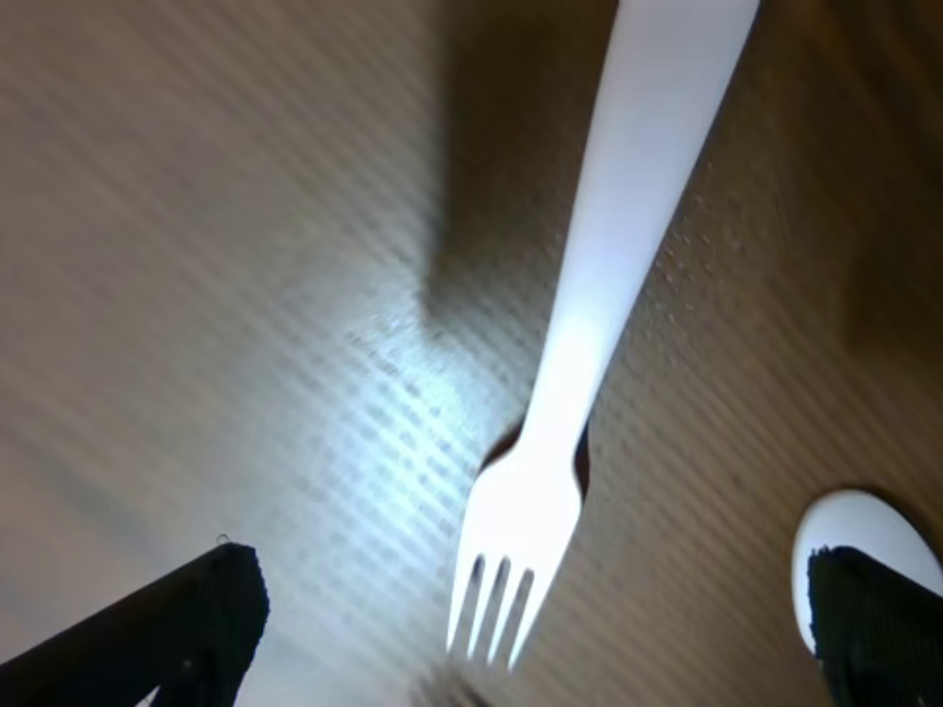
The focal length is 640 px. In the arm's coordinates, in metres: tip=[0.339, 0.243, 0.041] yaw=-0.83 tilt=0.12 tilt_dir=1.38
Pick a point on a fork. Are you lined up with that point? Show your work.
Fork: at (678, 38)
Spot straight below the gripper: (541, 427)
Gap right in the picture: about 0.022 m
Gap up in the picture: about 0.077 m
Picture right, in the arm's axes = (cos(yaw), sin(yaw)) = (cos(-0.83), sin(-0.83)) = (0.675, -0.738)
Picture up, in the arm's axes = (-sin(yaw), cos(yaw)) = (0.738, 0.675)
Move = gap right * picture right + gap up * picture up = 0.022 * (0.675, -0.738) + 0.077 * (0.738, 0.675) = (0.072, 0.036) m
Goal = tip + move = (0.339, 0.243) + (0.072, 0.036) = (0.411, 0.279) m
Length of the move = sqrt(0.072^2 + 0.036^2) = 0.080 m
Lined up (within 0.02 m)? 0.080 >= 0.02, so no
